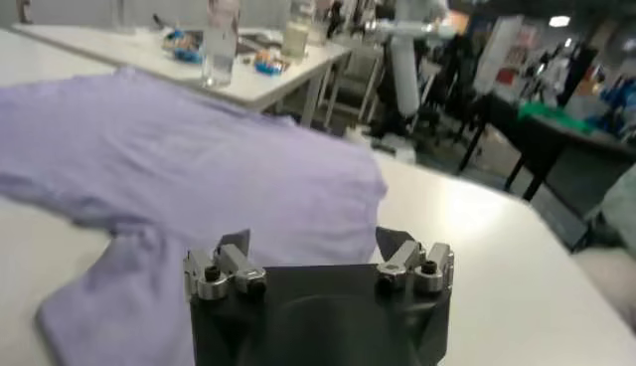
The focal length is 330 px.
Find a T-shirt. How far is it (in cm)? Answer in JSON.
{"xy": [190, 160], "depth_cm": 36.5}
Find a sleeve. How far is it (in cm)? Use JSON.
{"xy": [110, 299], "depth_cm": 21.4}
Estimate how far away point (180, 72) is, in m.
0.593
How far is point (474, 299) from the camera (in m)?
0.283
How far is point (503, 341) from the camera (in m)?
0.253
